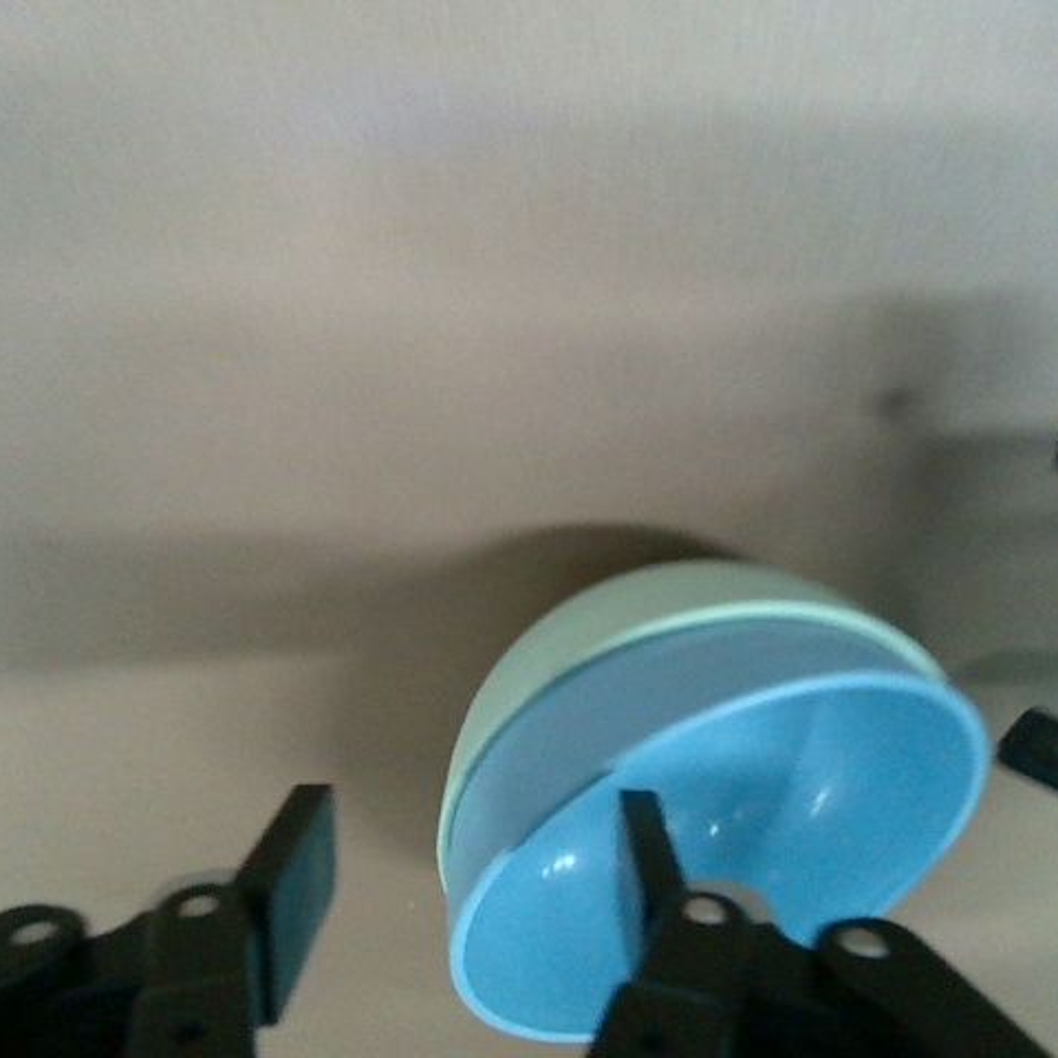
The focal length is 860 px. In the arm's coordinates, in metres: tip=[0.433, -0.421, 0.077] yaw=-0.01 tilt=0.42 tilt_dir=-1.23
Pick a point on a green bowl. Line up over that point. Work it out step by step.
Green bowl: pixel (534, 655)
Going straight down, the gripper lands at: (468, 818)
Offset right in the picture ≈ 0.019 m
Offset up in the picture ≈ 0.016 m
Picture right, in the arm's axes = (cos(yaw), sin(yaw)) = (cos(-0.01), sin(-0.01)) = (1.000, -0.010)
Picture up, in the arm's axes = (-sin(yaw), cos(yaw)) = (0.010, 1.000)
Move = offset right * picture right + offset up * picture up = 0.019 * (1.000, -0.010) + 0.016 * (0.010, 1.000) = (0.019, 0.016) m
Goal = tip + move = (0.433, -0.421) + (0.019, 0.016) = (0.452, -0.405) m
Length of the move = sqrt(0.019^2 + 0.016^2) = 0.025 m
Lined up to begin with (within 0.02 m)? 0.025 >= 0.02, so no
